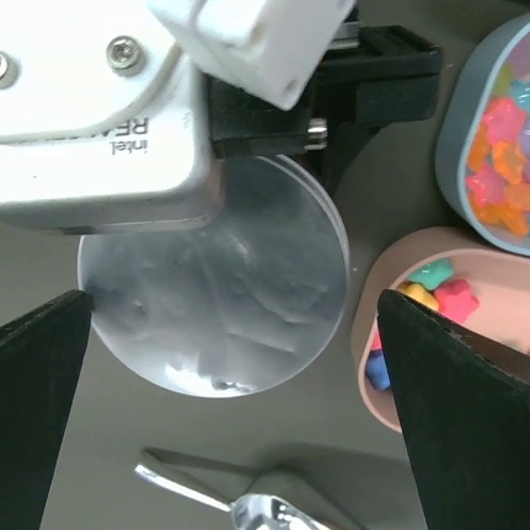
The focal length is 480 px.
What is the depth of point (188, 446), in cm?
30.3
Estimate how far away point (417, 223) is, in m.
0.25
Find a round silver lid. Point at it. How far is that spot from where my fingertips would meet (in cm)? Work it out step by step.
Where the fingertips would meet: at (232, 304), depth ≈ 14.9 cm
Round silver lid: at (218, 309), depth ≈ 15.1 cm
Forward = object depth − fingertip depth = 15.1 − 14.9 = 0.2 cm
Right of the fingertips ≈ -0.5 cm
Down from the fingertips ≈ 0.2 cm
Total distance = √(forward² + right² + down²) = √(0.2² + (-0.5)² + 0.2²) = 0.6 cm
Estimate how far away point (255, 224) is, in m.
0.14
